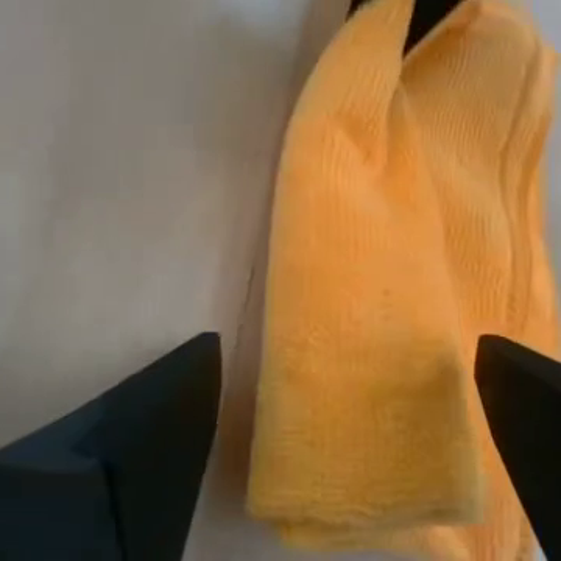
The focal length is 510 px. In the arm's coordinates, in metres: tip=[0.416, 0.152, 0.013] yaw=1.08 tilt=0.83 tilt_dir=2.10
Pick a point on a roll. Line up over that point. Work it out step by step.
Roll: pixel (409, 296)
Going straight down, the gripper lands at: (338, 368)
Offset right in the image ~ 0.017 m
Offset up in the image ~ 0.018 m
Image right, in the arm's axes = (cos(yaw), sin(yaw)) = (cos(1.08), sin(1.08)) = (0.471, 0.882)
Image up, in the arm's axes = (-sin(yaw), cos(yaw)) = (-0.882, 0.471)
Move = offset right * image right + offset up * image up = 0.017 * (0.471, 0.882) + 0.018 * (-0.882, 0.471) = (-0.008, 0.023) m
Goal = tip + move = (0.416, 0.152) + (-0.008, 0.023) = (0.408, 0.175) m
Distance to move = sqrt((-0.008)**2 + 0.023**2) = 0.024 m
Already lined up (within 0.02 m)? 0.024 >= 0.02, so no
